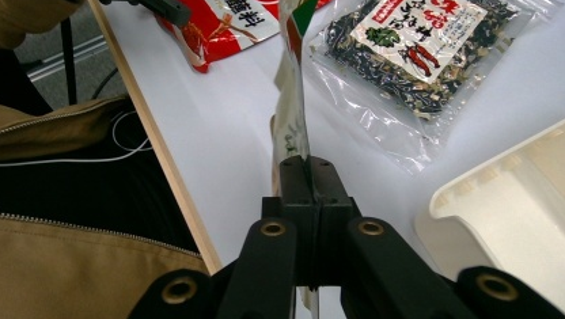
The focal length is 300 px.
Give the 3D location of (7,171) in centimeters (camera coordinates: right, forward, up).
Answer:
(-26.3, 27.7, -1.2)

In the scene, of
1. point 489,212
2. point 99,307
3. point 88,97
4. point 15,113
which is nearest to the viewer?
point 99,307

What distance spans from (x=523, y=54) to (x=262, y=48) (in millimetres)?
280

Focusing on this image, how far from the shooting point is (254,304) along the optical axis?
49mm

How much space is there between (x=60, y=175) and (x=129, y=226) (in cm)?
9.3

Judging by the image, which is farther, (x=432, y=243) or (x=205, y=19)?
(x=205, y=19)

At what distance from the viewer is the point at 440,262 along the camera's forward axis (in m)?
0.23

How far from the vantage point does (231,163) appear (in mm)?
290

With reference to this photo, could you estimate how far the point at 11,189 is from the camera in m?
0.27

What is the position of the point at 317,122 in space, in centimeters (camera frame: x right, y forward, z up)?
(3.5, 29.9, 3.7)

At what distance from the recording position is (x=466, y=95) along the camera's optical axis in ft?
0.95

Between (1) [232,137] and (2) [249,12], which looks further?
(2) [249,12]

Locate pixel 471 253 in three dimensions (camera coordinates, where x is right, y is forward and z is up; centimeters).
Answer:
(11.3, 17.6, -5.6)

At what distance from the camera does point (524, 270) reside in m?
0.24

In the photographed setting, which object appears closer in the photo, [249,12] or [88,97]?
[249,12]

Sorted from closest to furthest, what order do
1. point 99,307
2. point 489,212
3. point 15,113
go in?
point 99,307, point 489,212, point 15,113

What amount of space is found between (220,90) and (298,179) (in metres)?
0.25

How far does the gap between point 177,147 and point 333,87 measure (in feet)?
0.57

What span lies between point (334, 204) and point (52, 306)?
235 millimetres

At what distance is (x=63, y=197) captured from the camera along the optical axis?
28.2cm

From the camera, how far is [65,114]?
0.31m

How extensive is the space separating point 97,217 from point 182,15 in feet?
0.68

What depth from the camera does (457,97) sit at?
0.29 m
